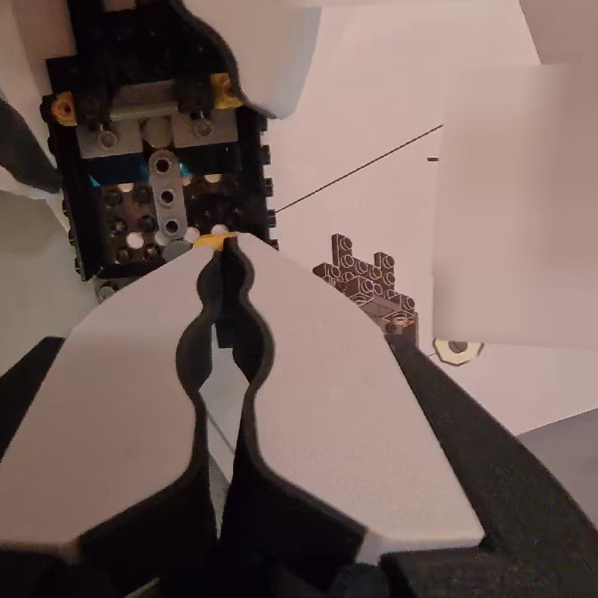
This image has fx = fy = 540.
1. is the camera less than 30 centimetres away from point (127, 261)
yep
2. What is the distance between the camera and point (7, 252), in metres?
Depth: 0.151 metres.
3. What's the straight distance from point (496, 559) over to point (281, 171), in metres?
Somewhere around 0.105 metres.
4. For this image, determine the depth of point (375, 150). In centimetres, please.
Roughly 14.4 centimetres from the viewpoint.
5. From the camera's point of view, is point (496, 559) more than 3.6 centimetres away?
yep
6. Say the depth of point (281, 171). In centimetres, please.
14.4 centimetres from the camera.
